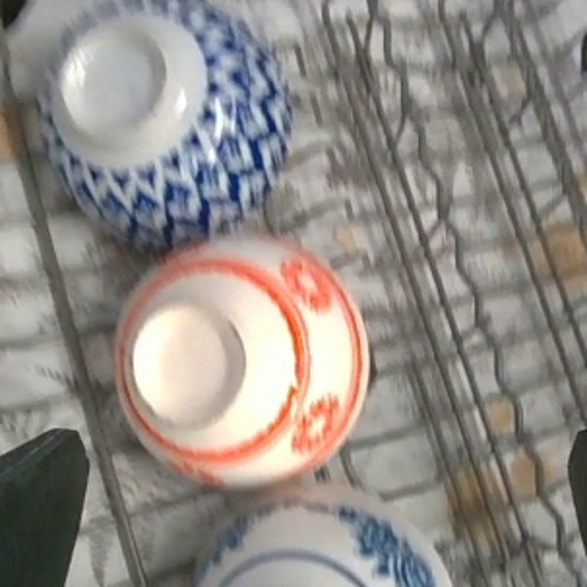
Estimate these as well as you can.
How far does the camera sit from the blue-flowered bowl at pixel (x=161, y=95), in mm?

~326 millimeters

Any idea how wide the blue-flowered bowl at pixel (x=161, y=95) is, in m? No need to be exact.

~0.10 meters

